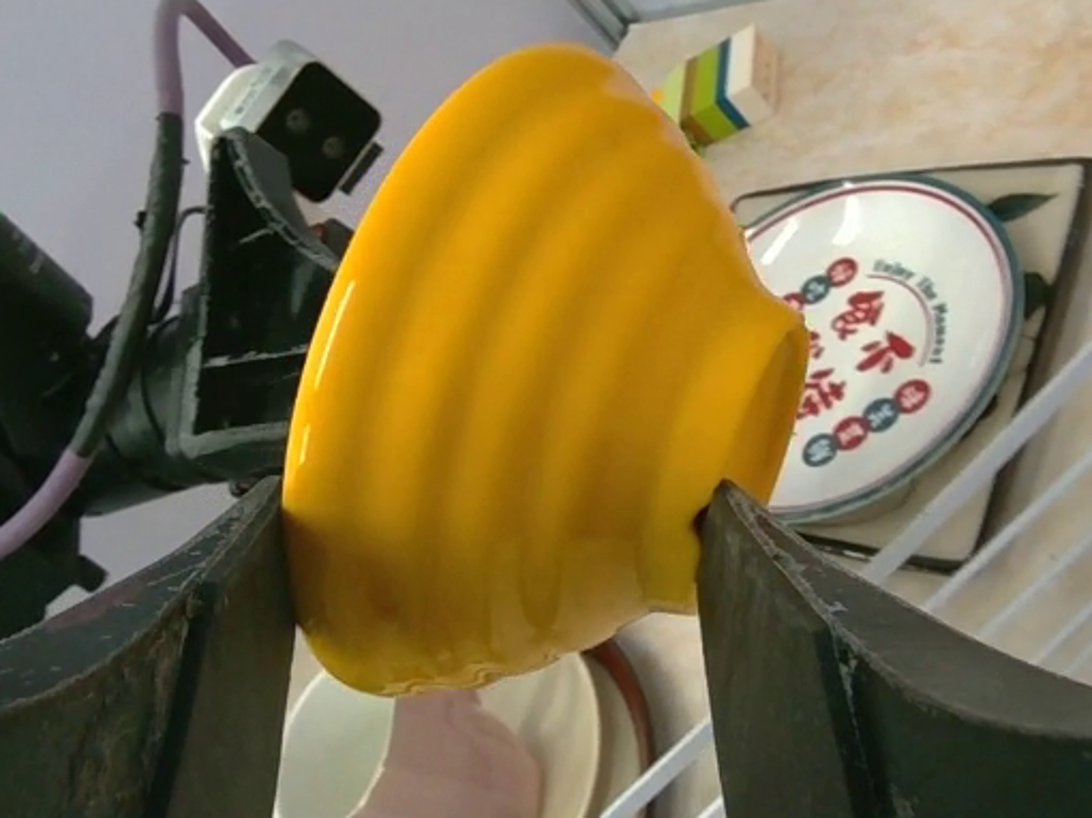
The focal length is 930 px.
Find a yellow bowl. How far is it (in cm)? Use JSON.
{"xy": [559, 362], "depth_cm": 13.1}
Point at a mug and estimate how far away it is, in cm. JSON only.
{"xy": [407, 771], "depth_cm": 38.3}
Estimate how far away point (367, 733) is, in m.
0.42
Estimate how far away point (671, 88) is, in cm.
67.6
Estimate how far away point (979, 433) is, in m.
0.39
